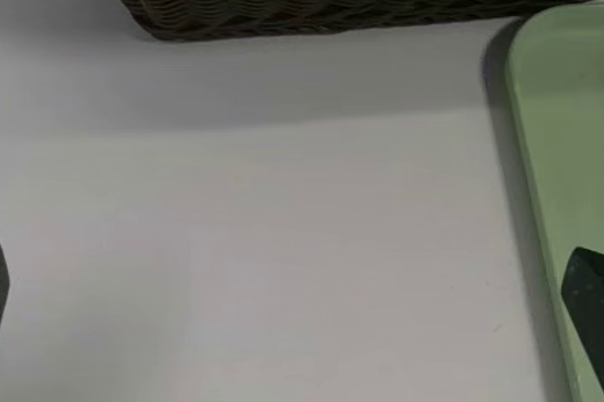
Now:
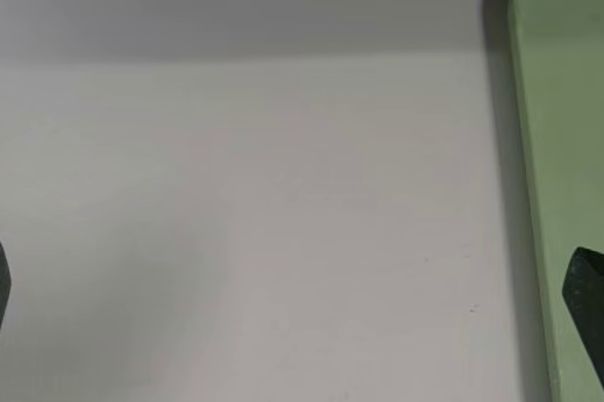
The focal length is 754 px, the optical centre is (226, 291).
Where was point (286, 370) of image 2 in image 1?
[334, 389]
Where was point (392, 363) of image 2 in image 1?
[428, 379]
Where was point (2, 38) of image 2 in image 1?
[68, 116]
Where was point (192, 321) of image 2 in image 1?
[248, 350]
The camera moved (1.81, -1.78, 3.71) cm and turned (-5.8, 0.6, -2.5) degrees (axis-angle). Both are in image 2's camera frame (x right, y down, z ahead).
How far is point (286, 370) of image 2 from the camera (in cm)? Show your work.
In image 1: (334, 389)
Lens distortion: small
With the camera's turn undone = (334, 389) rotated by (5.8, -0.6, 2.5) degrees = (322, 316)
Disparity in y = 316 - 370 = -54 px
Pixels from centre = 316 - 291 = 25 px
Depth = (focal length * move down - pixels from centre * move ahead) / disparity = (754 * (-1.78) - 25 * 3.71) / (-54) = (-1342.12 - 92.75) / (-54) = -1434.87 / (-54) = 26.6 cm
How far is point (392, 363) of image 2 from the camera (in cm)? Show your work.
In image 1: (428, 379)
Lens distortion: small
With the camera's turn undone = (428, 379) rotated by (5.8, -0.6, 2.5) degrees = (416, 311)
Disparity in y = 311 - 363 = -52 px
Pixels from centre = 311 - 291 = 20 px
Depth = (focal length * move down - pixels from centre * move ahead) / disparity = (754 * (-1.78) - 20 * 3.71) / (-52) = (-1342.12 - 74.2) / (-52) = -1416.32 / (-52) = 27.2 cm
